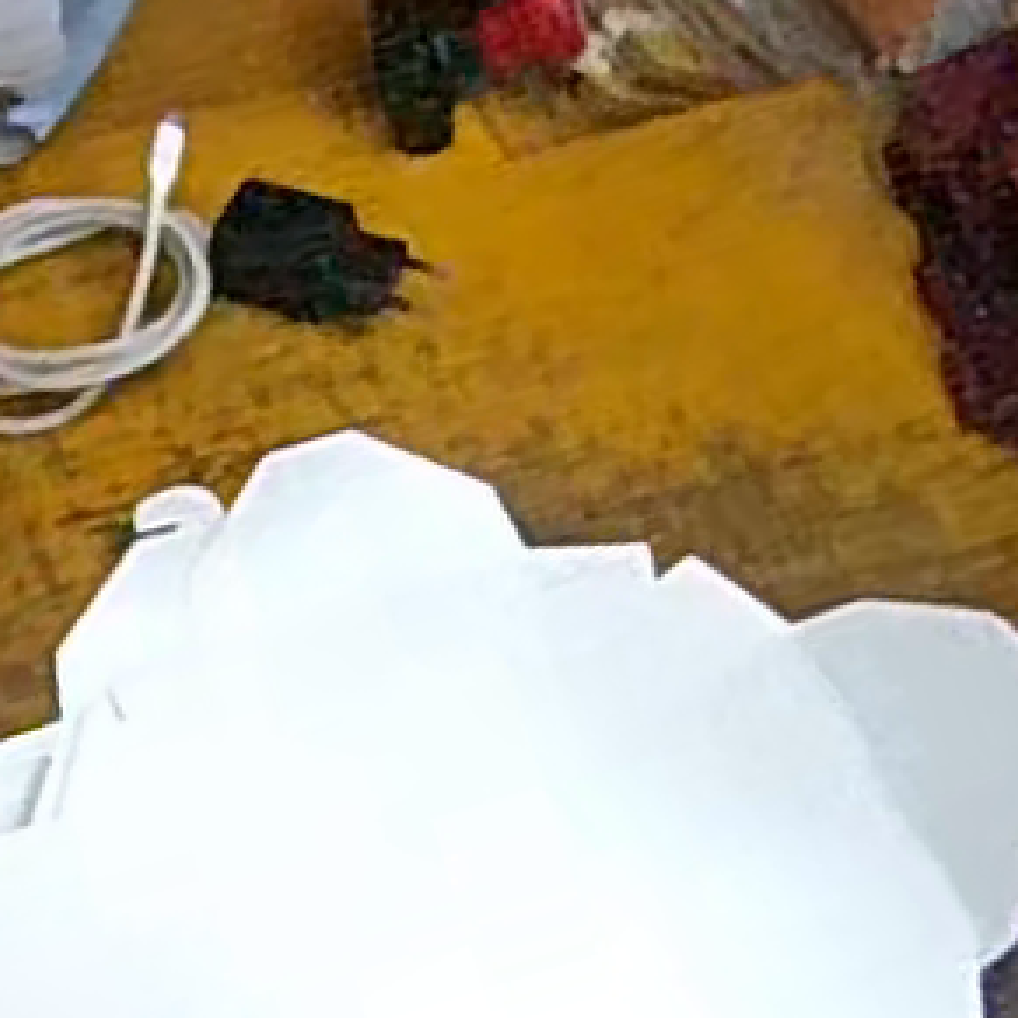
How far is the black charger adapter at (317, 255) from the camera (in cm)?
72.1
